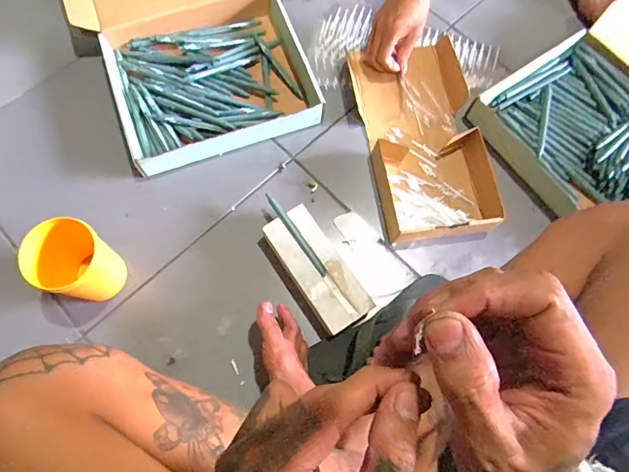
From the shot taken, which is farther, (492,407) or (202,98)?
(202,98)

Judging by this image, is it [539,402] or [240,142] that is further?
[240,142]

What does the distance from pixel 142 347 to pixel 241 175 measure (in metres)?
0.294

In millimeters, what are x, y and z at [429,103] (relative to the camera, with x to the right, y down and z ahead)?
(190, -221, 691)

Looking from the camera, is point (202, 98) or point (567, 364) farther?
point (202, 98)

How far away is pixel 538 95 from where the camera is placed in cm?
69.1

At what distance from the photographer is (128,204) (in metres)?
0.622

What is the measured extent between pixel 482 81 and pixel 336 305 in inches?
18.86

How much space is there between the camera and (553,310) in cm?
17.2

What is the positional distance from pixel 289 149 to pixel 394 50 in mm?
239

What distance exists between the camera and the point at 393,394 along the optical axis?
0.190m

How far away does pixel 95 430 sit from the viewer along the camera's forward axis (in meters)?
0.314

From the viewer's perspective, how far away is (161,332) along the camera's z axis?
0.572 metres

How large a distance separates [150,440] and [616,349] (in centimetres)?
52.4

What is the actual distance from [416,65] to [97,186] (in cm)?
55.1

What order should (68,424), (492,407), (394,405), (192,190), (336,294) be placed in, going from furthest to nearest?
(192,190) > (336,294) > (68,424) > (394,405) > (492,407)

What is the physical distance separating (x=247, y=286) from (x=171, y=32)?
0.454 metres

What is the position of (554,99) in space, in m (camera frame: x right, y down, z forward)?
(0.389, -0.222, 0.686)

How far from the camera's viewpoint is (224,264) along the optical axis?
61.9cm

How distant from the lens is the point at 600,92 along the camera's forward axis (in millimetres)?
676

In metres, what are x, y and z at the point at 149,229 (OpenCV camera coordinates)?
(-0.254, -0.010, 0.619)

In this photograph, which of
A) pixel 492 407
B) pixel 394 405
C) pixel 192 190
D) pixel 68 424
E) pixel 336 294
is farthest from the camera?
pixel 192 190

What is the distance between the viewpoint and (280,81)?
68.6cm
